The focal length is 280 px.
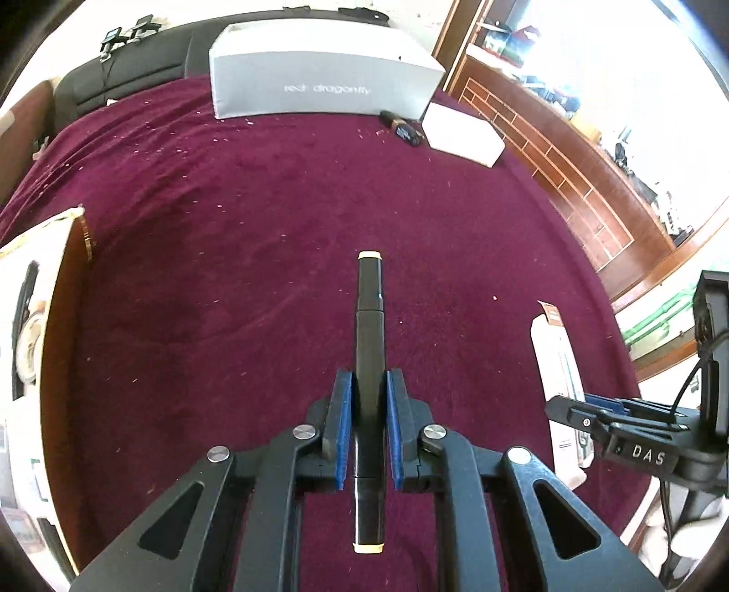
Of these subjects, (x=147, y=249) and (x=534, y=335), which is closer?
(x=147, y=249)

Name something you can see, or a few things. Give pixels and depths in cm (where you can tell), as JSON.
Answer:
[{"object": "open box", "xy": [49, 328]}, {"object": "grey shoe box", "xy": [318, 73], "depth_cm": 23.8}, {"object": "black marker pen", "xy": [369, 346], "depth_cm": 11.8}, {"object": "carton", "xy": [558, 364]}, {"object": "white box", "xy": [463, 132], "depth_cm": 29.4}, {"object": "maroon cloth", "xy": [227, 273], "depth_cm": 17.8}]

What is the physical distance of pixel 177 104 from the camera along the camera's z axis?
26.5 centimetres

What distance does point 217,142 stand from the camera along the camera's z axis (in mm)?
240

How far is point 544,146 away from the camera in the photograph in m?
0.682

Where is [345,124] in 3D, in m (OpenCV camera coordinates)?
(-0.025, -0.235, 0.300)

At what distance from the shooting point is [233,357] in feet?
0.507

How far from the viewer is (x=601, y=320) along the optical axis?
26.0 centimetres

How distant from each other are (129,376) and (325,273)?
15.5cm

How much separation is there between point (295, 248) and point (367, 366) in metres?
0.122

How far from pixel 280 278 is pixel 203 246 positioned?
6.8 cm

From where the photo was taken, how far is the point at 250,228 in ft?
0.652

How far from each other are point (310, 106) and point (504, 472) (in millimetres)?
394

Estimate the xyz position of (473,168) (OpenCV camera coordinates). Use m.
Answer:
(0.145, -0.189, 0.321)

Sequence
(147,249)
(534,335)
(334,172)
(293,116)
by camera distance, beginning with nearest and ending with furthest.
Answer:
1. (147,249)
2. (534,335)
3. (334,172)
4. (293,116)

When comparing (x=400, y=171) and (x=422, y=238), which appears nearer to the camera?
(x=422, y=238)

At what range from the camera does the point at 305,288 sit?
0.613 ft

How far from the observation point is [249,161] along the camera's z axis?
0.233 meters
